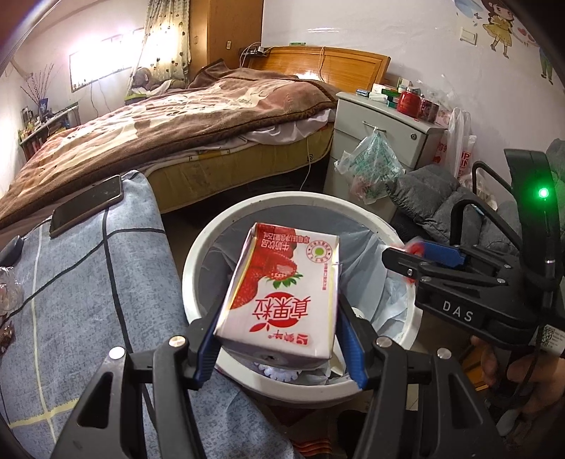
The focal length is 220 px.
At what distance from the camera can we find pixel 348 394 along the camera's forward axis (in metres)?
0.124

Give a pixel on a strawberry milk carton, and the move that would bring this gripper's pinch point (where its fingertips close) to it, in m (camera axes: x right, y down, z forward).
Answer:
(282, 289), offset (0.002, -0.014, -0.031)

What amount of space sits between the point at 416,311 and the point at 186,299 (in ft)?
0.688

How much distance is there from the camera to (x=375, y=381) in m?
0.060

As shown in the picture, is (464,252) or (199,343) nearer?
(199,343)

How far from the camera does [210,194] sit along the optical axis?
72.4 centimetres

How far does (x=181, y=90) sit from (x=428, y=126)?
183.6cm

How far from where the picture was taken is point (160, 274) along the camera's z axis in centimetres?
19.0

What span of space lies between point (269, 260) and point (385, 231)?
0.619ft

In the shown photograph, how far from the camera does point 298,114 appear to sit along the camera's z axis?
29.69 inches

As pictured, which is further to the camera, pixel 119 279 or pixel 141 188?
pixel 141 188

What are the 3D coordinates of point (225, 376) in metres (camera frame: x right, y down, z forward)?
(-0.042, 0.105, 0.145)

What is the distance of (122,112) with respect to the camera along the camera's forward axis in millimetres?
1060

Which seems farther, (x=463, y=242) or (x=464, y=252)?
(x=463, y=242)

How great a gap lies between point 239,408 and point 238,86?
1596 mm

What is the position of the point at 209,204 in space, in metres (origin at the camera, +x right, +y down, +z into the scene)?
(-0.293, -0.164, 0.874)

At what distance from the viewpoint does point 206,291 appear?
0.211 m

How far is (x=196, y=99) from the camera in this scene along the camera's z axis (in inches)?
42.85
